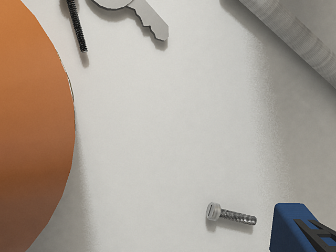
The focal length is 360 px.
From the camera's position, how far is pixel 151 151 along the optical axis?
150 millimetres

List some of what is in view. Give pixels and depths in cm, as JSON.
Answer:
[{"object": "bolt", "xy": [228, 215], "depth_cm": 15.6}, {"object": "pen", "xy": [315, 53], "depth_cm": 15.4}]

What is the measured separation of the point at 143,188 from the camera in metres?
0.151

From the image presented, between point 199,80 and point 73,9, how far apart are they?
57 mm

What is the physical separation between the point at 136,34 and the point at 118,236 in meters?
0.083

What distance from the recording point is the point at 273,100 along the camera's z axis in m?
0.161

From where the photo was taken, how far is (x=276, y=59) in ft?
0.524

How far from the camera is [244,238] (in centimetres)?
16.5

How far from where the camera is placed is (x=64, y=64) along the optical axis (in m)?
0.138

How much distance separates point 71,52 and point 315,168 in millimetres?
120

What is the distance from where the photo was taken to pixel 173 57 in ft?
0.486

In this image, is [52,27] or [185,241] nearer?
[52,27]

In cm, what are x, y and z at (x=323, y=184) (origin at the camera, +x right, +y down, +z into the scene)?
(7.3, 2.7, 17.3)

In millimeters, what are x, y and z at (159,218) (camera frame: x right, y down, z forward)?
(-4, 39, 154)

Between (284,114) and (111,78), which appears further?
(284,114)

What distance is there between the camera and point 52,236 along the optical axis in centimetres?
14.3

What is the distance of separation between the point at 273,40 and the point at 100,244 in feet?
0.371
